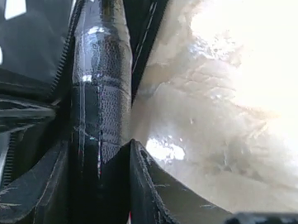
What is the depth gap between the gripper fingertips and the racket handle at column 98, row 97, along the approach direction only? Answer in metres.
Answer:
0.006 metres
